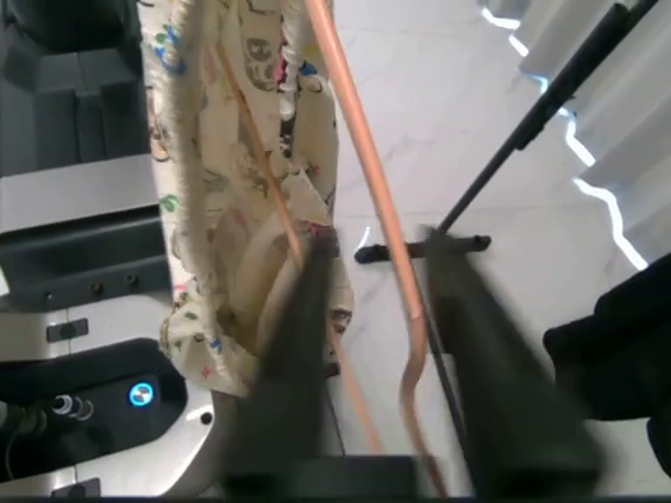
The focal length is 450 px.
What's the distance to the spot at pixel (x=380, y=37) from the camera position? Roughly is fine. 1.6 m
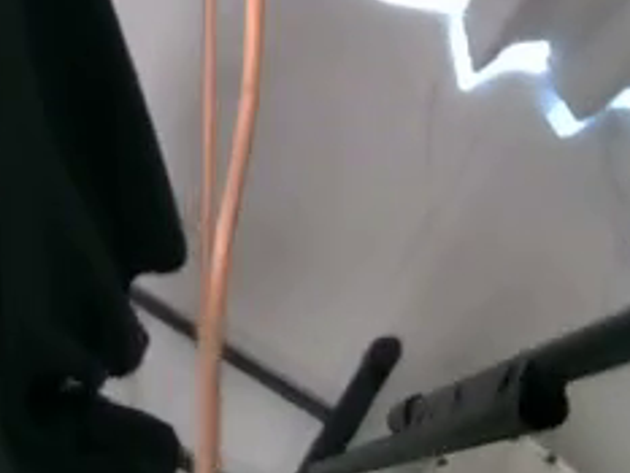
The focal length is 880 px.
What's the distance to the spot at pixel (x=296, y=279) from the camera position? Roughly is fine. 1.2 m
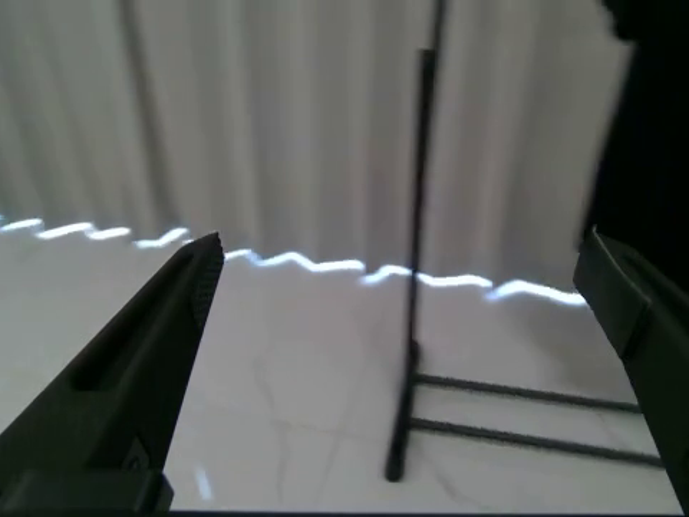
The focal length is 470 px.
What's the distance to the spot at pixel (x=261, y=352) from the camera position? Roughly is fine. 1.2 m
